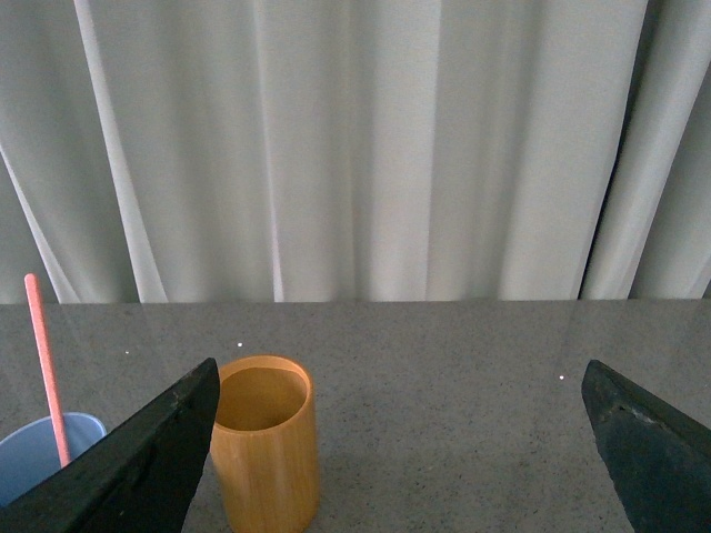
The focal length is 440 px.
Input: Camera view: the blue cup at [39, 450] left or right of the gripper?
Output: left
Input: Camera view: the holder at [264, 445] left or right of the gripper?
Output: left
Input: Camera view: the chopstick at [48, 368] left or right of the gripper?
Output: left
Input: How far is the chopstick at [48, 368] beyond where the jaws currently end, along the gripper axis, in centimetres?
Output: 16.6 centimetres
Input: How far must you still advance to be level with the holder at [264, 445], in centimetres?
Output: 11.7 centimetres
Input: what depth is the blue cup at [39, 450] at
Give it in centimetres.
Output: 32.5 centimetres
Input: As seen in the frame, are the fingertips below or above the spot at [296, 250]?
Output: below
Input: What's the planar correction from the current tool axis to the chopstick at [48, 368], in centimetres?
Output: left: 23.4 centimetres, down: 15.2 centimetres
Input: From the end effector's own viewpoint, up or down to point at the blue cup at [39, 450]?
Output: down
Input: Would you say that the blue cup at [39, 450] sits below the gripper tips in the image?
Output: yes
